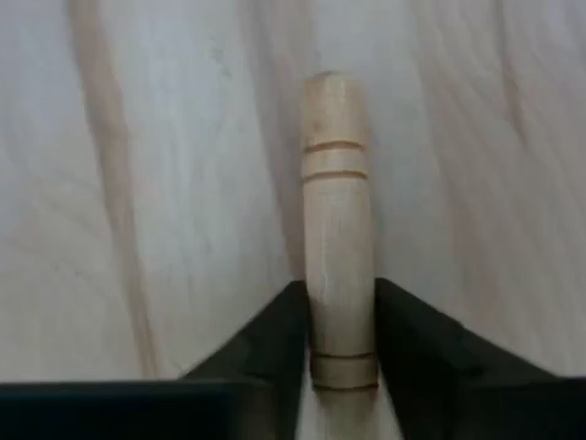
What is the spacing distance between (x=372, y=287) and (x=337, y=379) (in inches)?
0.88

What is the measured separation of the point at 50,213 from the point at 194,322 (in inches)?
2.01

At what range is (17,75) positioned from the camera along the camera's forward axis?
0.369 feet

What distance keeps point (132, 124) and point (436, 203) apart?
0.088m

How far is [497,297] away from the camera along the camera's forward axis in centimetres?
10.8

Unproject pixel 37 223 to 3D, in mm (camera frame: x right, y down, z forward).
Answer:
(-72, 1, 111)

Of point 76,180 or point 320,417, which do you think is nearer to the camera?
point 320,417

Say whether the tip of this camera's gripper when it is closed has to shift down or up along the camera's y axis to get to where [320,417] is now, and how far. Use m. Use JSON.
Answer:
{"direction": "down", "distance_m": 0.025}

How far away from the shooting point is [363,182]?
0.313 ft

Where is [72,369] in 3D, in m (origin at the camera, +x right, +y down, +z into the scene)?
(-0.062, 0.042, 0.110)

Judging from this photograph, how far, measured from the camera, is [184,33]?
112 mm

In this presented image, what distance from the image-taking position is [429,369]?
68 millimetres

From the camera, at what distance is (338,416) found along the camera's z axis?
0.284 feet

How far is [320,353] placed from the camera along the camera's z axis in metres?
0.089

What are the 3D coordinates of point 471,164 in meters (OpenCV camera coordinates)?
(0.050, -0.015, 0.109)

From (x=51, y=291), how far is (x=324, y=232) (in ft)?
0.260

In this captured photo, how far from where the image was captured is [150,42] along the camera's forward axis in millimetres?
112

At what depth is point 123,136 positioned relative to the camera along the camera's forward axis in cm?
11.2

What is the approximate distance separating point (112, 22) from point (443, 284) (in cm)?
11.9

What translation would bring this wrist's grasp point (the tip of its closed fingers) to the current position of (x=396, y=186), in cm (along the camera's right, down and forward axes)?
(1.7, -3.0, 0.0)

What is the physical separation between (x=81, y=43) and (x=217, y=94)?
4.2 cm

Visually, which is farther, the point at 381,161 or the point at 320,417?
the point at 381,161

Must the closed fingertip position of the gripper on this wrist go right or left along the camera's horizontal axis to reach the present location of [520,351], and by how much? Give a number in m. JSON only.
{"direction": "right", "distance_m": 0.052}

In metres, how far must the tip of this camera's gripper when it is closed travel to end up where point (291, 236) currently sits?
0.020
